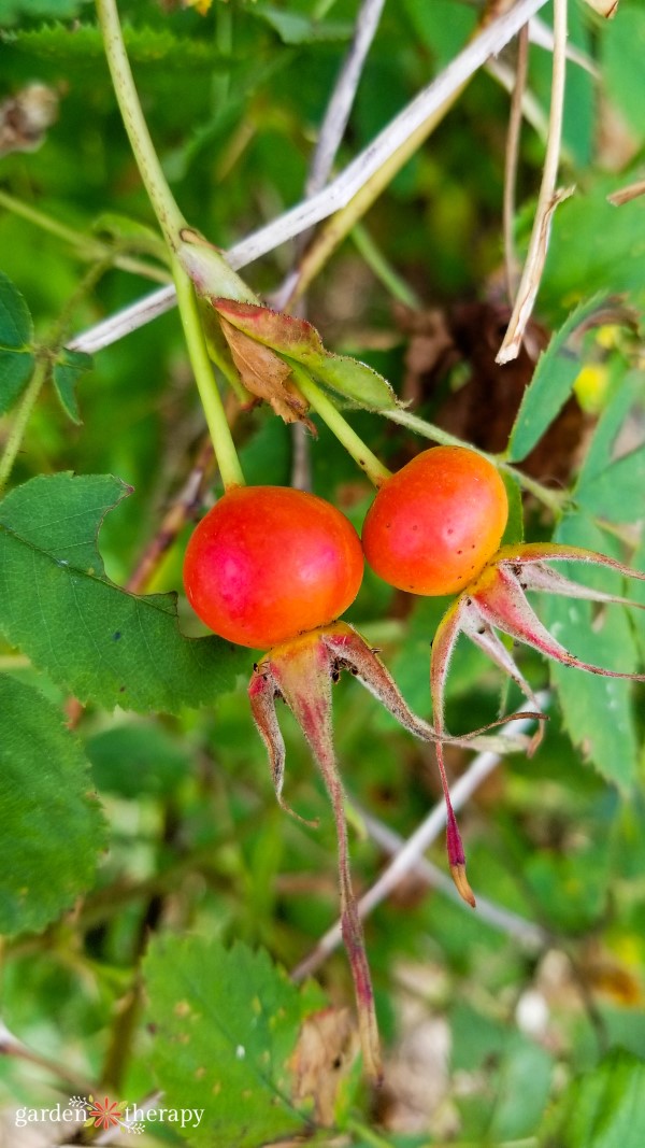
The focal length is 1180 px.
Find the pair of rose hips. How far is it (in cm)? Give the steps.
Pixel: (324, 554)
Opposite edges: (186, 592), (505, 501)
Size in the image = sqrt((505 - 186)^2 + (592 - 501)^2) = 332 px
Actual size: about 2.4 cm
Depth = focal length * actual size / size in the image = 1180 * 2.4 / 332 = 8.5 cm
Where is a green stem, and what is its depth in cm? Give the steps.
Pixel: (205, 381)
Opposite edges: (175, 259), (233, 484)
Size in the image = sqrt((233 - 175)^2 + (484 - 259)^2) = 232 px
Actual size: about 1.8 cm
Depth = focal length * actual size / size in the image = 1180 * 1.8 / 232 = 9.2 cm
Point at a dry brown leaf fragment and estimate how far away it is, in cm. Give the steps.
Pixel: (324, 1060)
Opposite edges: (316, 1120), (332, 1008)
Size in the image = sqrt((332 - 316)^2 + (1120 - 1008)^2) = 113 px
Actual size: about 1.1 cm
Depth = focal length * actual size / size in the image = 1180 * 1.1 / 113 = 11.5 cm
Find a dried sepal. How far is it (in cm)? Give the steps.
Pixel: (315, 720)
Opposite edges: (287, 645), (380, 1078)
Size in the image = sqrt((380 - 287)^2 + (1078 - 645)^2) = 443 px
Actual size: about 3.2 cm
Depth = focal length * actual size / size in the image = 1180 * 3.2 / 443 = 8.5 cm
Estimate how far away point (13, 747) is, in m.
0.10
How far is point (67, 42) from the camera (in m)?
0.11
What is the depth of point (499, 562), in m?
0.09
